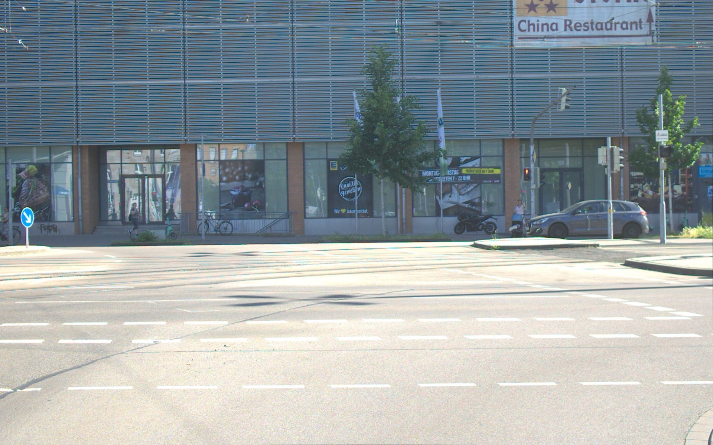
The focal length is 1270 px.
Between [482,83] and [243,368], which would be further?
[482,83]

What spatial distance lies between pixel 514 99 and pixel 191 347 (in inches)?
2002

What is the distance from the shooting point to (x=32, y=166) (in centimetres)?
6379

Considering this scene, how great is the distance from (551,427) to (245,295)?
10.6 metres

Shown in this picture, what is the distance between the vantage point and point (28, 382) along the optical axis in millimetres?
10386

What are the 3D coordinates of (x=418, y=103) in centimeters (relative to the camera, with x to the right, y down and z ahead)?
(274, -485, 5428)

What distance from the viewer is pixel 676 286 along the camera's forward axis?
68.2 feet

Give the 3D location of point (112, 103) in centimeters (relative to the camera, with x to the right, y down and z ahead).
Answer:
(-1201, -568, 6319)

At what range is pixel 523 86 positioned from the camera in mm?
62271

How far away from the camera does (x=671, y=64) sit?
62.0m

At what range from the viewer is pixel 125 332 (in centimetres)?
1394

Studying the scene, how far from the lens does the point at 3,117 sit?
6325 cm

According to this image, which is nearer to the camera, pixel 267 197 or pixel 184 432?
pixel 184 432

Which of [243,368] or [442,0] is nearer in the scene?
[243,368]

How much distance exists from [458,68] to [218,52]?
1183 centimetres

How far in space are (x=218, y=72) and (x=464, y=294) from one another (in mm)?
45279

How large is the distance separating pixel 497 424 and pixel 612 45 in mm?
55308

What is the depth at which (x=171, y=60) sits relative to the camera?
62793 mm

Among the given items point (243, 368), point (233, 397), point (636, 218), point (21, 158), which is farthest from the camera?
point (21, 158)

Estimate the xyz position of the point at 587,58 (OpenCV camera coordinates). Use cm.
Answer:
(1138, -776, 6210)

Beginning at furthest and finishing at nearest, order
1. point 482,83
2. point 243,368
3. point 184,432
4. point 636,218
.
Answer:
point 482,83
point 636,218
point 243,368
point 184,432

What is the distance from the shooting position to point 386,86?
54.4 m

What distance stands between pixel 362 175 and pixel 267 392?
53.2 m
